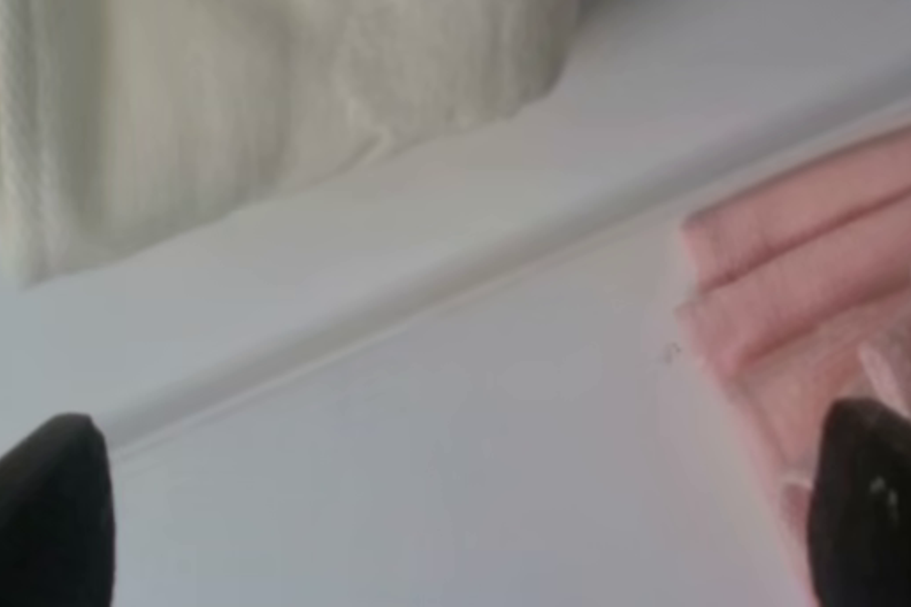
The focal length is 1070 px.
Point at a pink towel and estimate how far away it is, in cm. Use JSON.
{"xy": [803, 204], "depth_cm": 23.0}
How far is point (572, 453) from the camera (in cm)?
24.1
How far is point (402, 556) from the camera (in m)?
0.244
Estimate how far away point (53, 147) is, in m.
0.172
